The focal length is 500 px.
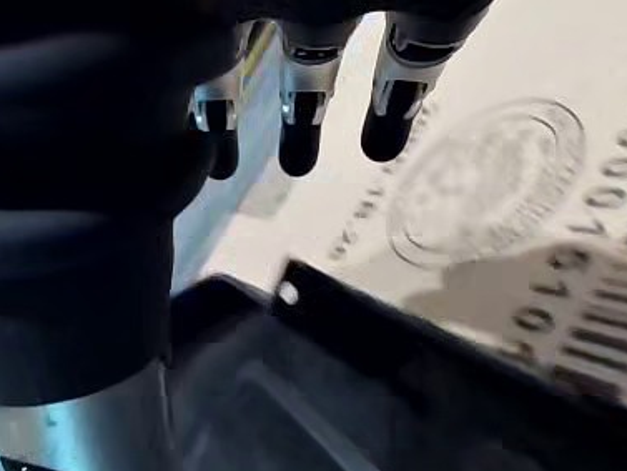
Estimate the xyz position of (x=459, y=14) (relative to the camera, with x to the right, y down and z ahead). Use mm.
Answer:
(23, -36, 91)

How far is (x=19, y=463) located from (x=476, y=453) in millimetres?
152

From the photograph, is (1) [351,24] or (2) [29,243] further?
(1) [351,24]

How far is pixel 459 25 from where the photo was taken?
0.102 meters

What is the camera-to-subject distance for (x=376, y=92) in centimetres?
14.8

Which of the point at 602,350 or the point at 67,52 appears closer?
the point at 67,52

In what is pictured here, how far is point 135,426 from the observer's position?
0.078m

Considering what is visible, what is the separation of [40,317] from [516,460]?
0.159 m

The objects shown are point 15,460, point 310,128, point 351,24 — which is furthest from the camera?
point 310,128

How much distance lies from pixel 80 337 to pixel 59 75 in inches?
1.29

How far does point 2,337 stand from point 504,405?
16.2cm

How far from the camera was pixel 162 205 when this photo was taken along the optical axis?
0.063 meters

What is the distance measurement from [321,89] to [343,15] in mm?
67

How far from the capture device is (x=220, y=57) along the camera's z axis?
6.4cm

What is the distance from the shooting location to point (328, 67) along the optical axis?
0.471 feet

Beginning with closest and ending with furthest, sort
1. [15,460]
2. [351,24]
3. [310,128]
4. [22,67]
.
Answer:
[22,67]
[15,460]
[351,24]
[310,128]

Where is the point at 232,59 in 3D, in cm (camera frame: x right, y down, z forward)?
(-1.1, -2.4, 7.0)

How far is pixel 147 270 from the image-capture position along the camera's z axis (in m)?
0.066

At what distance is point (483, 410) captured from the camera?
18.2cm

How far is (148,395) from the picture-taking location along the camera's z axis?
0.076 metres

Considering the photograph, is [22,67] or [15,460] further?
[15,460]

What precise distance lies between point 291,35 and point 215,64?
0.070m

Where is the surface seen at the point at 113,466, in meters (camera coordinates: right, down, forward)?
(-0.034, 0.040, 0.080)
